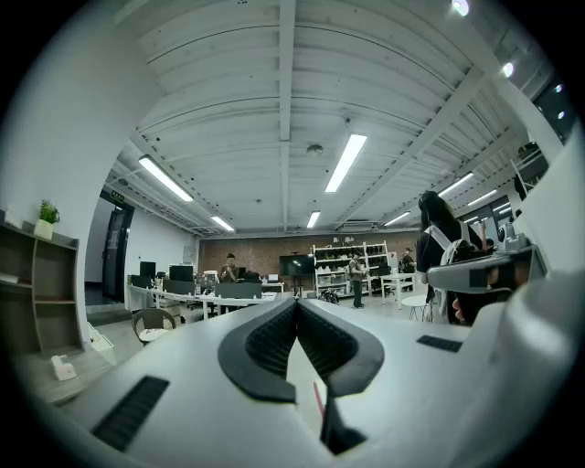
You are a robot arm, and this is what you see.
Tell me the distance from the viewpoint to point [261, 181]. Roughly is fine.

Approximately 2.4 m.

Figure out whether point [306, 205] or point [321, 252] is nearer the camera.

Point [306, 205].

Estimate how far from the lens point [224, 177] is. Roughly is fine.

Approximately 2.2 m.

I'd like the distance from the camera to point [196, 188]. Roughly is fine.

Approximately 2.4 m.

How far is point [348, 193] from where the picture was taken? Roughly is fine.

Approximately 3.0 m.

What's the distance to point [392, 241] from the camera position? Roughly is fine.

Approximately 4.6 m.

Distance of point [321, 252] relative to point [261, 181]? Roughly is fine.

Approximately 3.1 m.

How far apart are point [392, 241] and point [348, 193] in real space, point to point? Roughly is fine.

Approximately 3.3 m.

